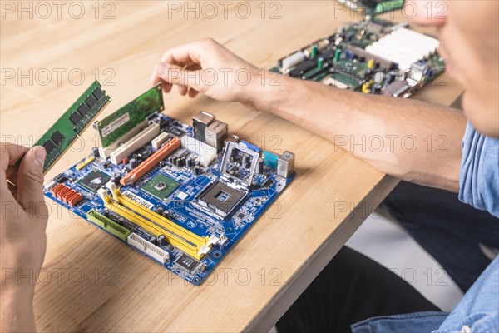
Query: Do you know how wide the motherboard near (171,185) is in mm? Tell me briefly.
Result: The breadth of the motherboard near (171,185) is about 190 millimetres.
Query: Tell me: the green circuit board near (369,59) or the white connector block near (135,143), which is nearer the camera? Use a full sentence.
Result: Between the green circuit board near (369,59) and the white connector block near (135,143), the one that comes first in depth is the white connector block.
Query: What's the range from the camera to the green ram module near (72,123) in mm? Use a full sentence.
Result: From the viewpoint of this photo, the green ram module near (72,123) is 715 millimetres away.
Query: need width of the green ram module near (72,123)
Report lengths in mm. Use a full sentence.
Result: From the image, the width of the green ram module near (72,123) is estimated at 28 millimetres.
